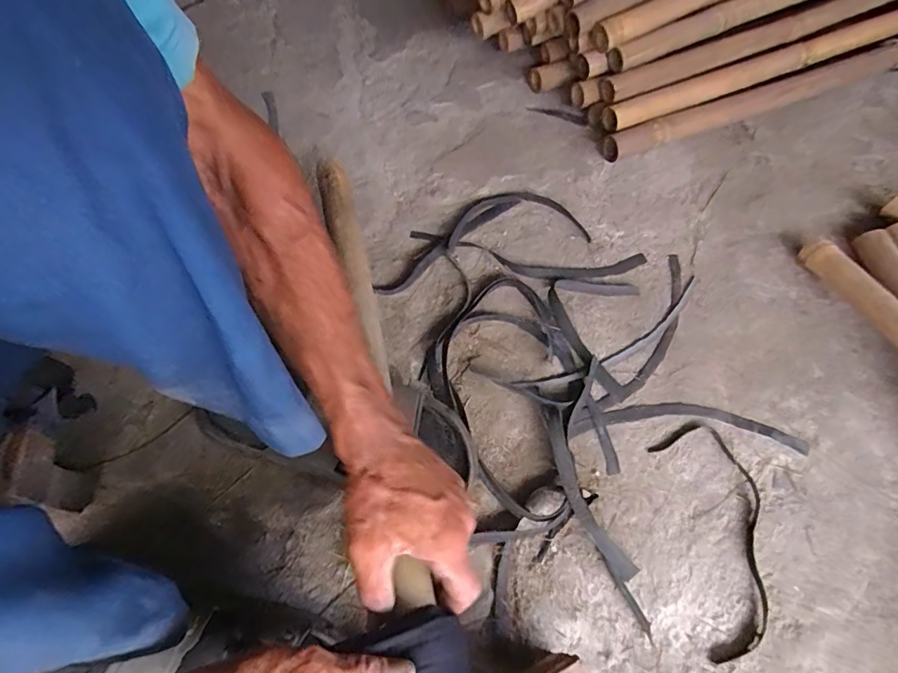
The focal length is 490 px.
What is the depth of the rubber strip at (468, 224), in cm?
64.4
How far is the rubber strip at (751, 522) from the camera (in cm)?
48.5
